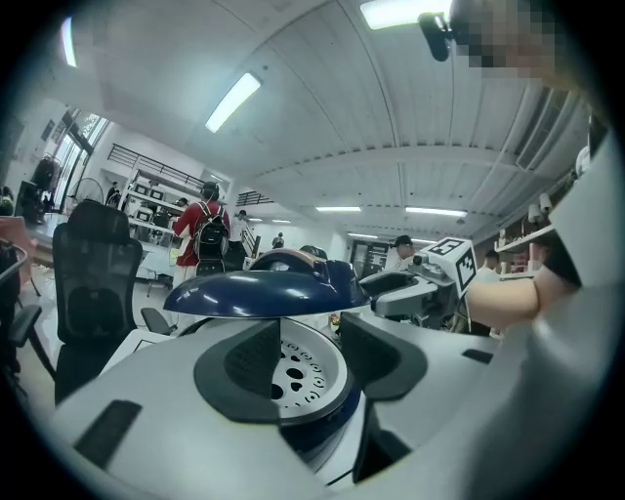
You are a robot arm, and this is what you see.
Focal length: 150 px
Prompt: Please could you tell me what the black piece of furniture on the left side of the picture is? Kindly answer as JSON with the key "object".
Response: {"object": "office chair"}

Prompt: The point at pixel (298, 361) from pixel (340, 182), distance?
Response: ~3.31 metres

Prompt: How much extra depth does pixel (340, 182) have over the point at pixel (298, 361)?
Response: ~2.84 metres

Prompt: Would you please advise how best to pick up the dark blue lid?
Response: Grip the handle on top and lift gently.

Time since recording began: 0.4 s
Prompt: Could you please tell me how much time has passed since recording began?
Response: 0.4 s

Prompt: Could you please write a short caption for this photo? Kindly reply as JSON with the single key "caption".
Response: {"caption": "A wide-angle view from a gripper in a busy indoor workspace, with people in the background"}

